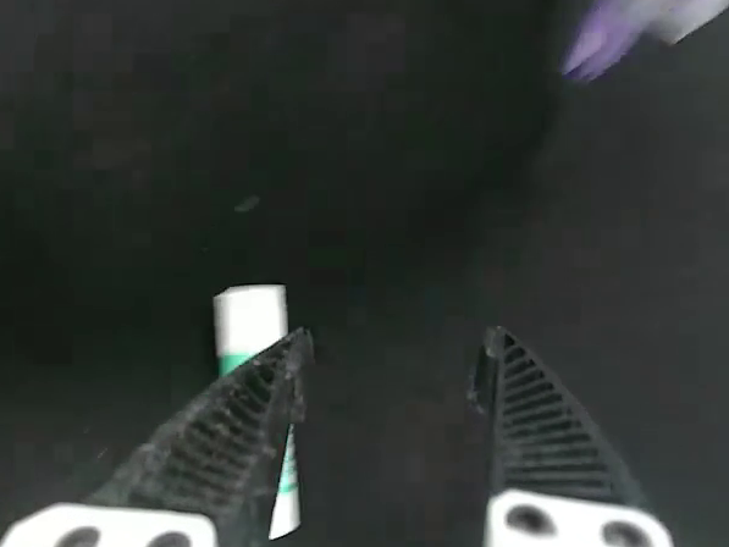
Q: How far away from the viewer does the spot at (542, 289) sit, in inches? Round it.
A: ~10 inches
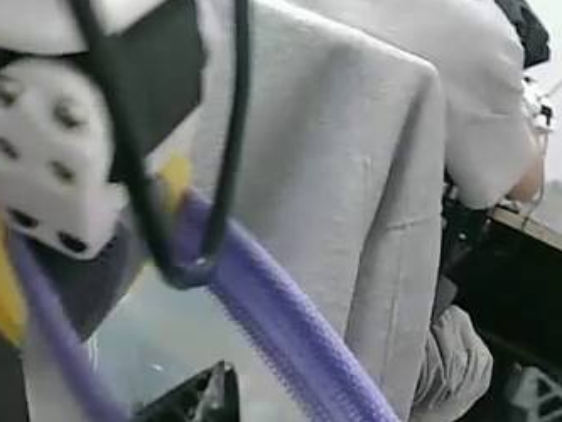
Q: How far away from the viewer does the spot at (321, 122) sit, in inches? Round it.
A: ~25 inches
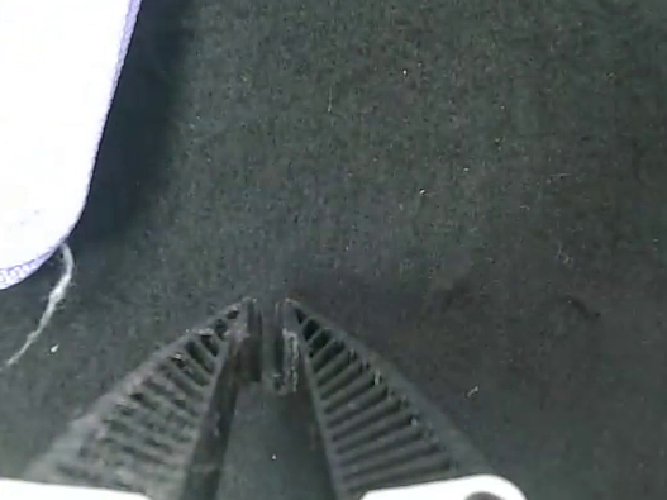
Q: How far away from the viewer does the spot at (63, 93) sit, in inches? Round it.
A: ~6 inches
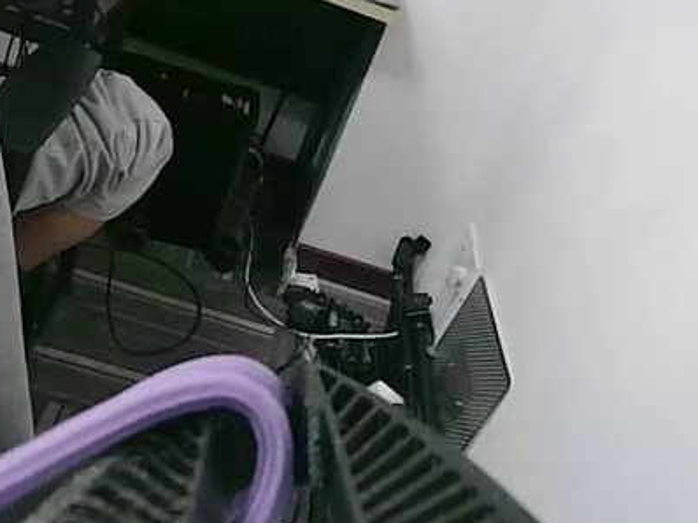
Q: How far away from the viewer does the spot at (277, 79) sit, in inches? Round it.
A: ~67 inches
